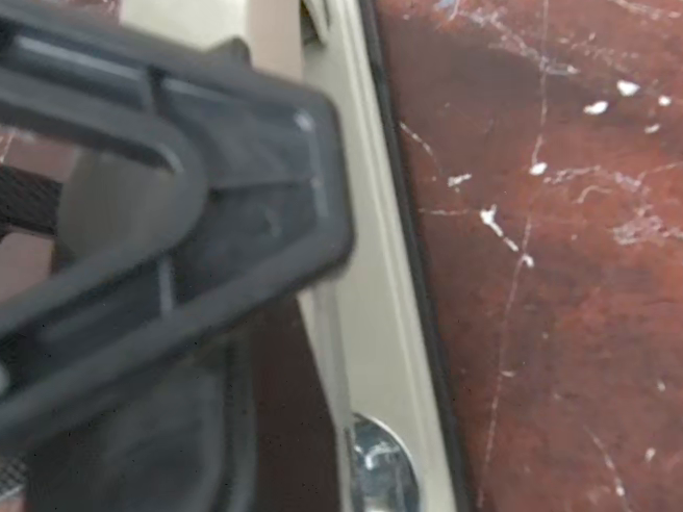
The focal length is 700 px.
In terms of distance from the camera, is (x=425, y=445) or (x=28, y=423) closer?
(x=28, y=423)

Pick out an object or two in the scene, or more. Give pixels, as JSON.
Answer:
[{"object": "white stapler", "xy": [372, 240]}]

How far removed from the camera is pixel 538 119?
0.134 meters

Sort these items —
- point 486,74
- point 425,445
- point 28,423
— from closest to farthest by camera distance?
point 28,423, point 425,445, point 486,74

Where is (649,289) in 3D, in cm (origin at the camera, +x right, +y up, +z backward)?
(5.1, -0.5, -12.0)

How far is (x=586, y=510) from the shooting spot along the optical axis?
11.4cm

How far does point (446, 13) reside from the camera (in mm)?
147

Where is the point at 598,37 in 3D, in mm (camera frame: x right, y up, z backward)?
(48, 38, -134)

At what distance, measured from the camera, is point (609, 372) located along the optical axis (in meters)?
0.119

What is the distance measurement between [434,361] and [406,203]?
29 mm

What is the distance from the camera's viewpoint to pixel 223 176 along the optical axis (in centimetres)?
6.2

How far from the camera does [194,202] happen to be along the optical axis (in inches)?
2.38

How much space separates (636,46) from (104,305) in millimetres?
111

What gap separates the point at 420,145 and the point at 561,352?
1.84 inches

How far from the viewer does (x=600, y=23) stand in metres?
0.135

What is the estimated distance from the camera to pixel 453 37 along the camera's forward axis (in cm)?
14.6

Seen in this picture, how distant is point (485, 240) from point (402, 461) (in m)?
0.041

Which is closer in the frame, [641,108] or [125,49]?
[125,49]
